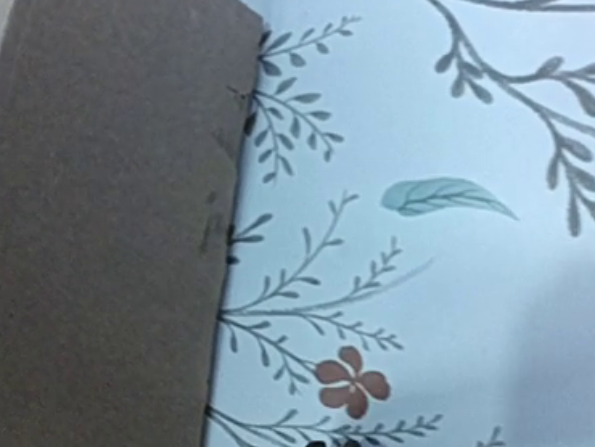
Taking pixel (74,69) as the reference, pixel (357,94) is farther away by 3.0 cm.
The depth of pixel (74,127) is 7.9 cm.
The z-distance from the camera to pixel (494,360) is 9.0 cm.
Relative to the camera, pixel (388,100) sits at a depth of 10.4 cm.
